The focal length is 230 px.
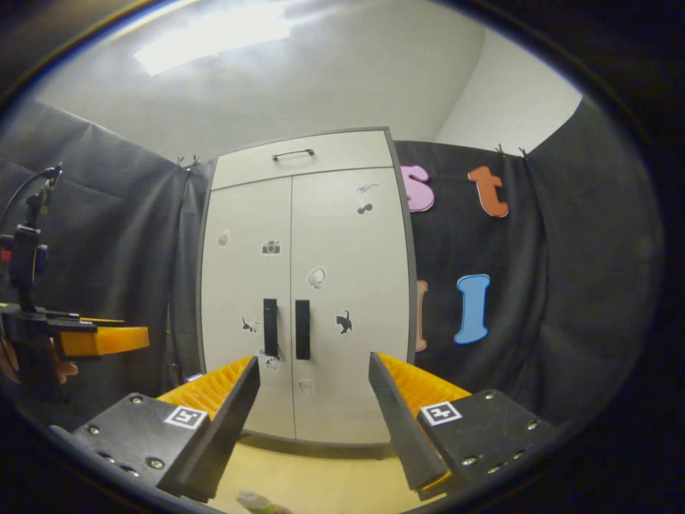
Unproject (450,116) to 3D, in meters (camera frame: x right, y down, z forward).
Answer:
(1.186, -1.630, 1.754)

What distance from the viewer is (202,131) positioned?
65.98 inches

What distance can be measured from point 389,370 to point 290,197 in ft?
1.647

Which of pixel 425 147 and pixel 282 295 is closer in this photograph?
pixel 282 295

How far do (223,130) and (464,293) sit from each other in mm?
2509

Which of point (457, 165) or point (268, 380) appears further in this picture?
point (457, 165)

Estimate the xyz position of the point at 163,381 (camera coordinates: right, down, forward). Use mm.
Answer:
(-747, 618, 614)

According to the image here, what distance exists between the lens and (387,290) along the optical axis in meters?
0.470

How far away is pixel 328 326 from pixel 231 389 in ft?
1.228

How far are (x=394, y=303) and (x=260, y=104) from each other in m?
2.168

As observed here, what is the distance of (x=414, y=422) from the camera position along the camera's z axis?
6.8 cm

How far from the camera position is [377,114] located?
186.3 centimetres

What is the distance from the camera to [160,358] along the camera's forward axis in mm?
639

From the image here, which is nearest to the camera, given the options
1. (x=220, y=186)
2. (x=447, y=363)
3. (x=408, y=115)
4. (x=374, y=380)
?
(x=374, y=380)

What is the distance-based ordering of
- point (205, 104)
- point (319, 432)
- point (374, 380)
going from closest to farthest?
point (374, 380) → point (319, 432) → point (205, 104)

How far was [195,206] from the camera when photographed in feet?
2.938

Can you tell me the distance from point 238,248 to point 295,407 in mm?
467

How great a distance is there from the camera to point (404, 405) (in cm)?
8.3

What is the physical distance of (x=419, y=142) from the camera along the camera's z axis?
0.936m

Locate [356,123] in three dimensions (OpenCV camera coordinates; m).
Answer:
(0.194, -1.552, 1.978)

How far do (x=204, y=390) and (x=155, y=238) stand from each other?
96.0 centimetres

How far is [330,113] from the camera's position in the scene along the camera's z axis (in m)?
1.807

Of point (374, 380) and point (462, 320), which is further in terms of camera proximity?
point (462, 320)
